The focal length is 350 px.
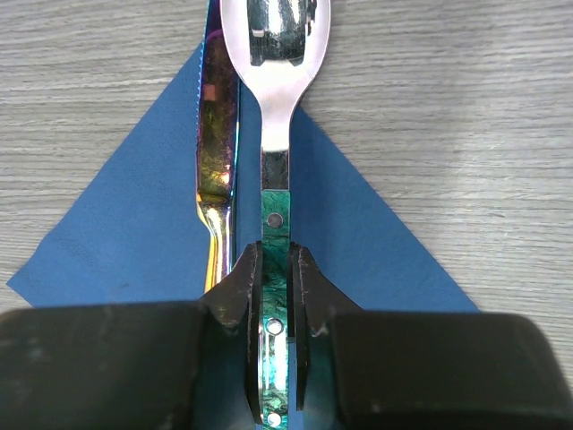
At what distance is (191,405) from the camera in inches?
1.49

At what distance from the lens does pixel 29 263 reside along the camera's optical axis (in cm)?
20.7

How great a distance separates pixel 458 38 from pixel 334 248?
0.321 feet

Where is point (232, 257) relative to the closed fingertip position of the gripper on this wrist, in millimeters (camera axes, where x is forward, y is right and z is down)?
(22, -24, 3)

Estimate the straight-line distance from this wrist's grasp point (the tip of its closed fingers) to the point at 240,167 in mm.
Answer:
45

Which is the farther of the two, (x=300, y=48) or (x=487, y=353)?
(x=300, y=48)

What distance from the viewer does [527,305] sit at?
0.15 meters

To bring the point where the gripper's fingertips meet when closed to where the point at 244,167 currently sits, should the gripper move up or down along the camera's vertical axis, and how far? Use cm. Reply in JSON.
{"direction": "up", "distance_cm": 4.0}

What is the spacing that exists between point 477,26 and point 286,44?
0.07 m

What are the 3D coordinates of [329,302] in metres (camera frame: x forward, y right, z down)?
(0.087, 0.010, 0.022)

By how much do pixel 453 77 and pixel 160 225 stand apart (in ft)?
0.49

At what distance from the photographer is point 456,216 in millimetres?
148

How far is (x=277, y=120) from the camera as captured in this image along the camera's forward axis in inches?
5.29

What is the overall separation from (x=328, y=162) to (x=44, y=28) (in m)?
0.15

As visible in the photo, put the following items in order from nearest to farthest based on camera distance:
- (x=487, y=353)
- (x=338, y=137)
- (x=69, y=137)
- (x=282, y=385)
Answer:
1. (x=487, y=353)
2. (x=282, y=385)
3. (x=338, y=137)
4. (x=69, y=137)

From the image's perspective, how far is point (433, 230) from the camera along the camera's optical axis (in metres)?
0.15

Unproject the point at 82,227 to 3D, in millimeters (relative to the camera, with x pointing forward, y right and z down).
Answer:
(191, -112, 7)

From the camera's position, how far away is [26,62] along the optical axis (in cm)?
16.9

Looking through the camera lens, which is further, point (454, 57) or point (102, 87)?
point (102, 87)

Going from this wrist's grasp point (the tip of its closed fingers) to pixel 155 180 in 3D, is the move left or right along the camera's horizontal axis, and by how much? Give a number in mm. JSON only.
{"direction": "left", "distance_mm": 63}

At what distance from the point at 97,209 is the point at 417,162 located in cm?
16.1

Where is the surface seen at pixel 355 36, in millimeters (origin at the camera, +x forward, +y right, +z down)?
(136, 27, -70)

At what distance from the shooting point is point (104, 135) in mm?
172

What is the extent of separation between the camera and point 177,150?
16.6cm

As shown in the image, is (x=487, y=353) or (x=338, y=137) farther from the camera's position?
(x=338, y=137)

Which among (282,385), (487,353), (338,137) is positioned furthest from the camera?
(338,137)

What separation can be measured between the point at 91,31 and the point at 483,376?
0.632ft
